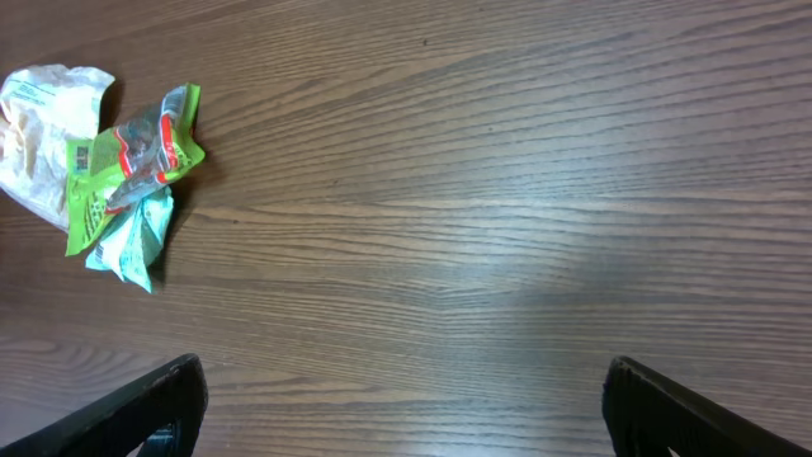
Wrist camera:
Is the green packet near (140, 156) within a radius of 200 millimeters around the gripper fingertips?
(A) Yes (B) No
B

